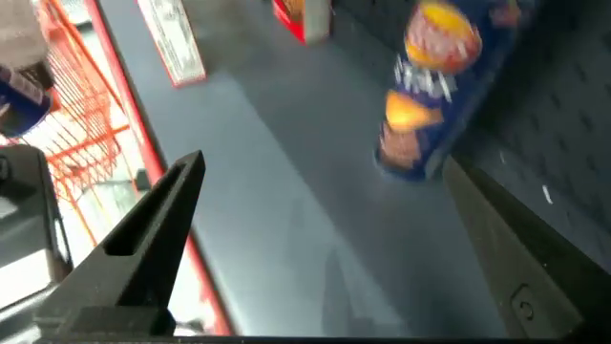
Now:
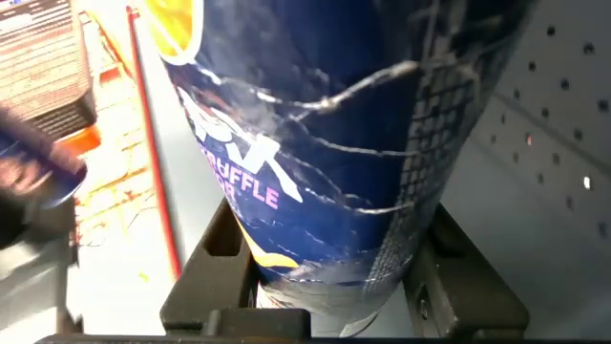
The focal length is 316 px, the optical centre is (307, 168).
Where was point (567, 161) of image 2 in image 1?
hidden
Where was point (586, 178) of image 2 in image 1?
hidden
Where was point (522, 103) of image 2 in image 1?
hidden
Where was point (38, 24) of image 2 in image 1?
out of view
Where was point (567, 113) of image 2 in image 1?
hidden
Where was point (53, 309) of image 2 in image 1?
[45, 248]
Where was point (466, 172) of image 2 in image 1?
hidden
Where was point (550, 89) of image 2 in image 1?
hidden
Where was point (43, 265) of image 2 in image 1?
[26, 213]
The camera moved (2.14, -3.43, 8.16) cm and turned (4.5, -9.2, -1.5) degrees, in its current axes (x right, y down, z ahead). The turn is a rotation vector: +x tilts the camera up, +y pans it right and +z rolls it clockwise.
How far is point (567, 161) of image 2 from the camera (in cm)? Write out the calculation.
In image 1: hidden, so can't triangulate
Depth ~ 22.4 cm
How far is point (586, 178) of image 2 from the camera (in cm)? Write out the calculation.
In image 1: hidden, so can't triangulate
Depth ~ 21.8 cm
